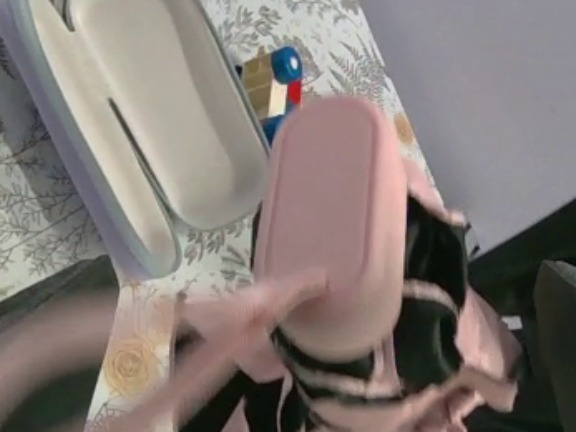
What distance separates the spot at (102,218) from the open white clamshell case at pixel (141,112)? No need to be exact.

~10 cm

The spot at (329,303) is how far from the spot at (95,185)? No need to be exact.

~26 cm

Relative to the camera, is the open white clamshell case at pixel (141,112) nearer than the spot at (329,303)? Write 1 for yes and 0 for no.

0

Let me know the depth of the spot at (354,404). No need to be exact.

~18 cm

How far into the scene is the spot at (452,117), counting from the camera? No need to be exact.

~82 cm

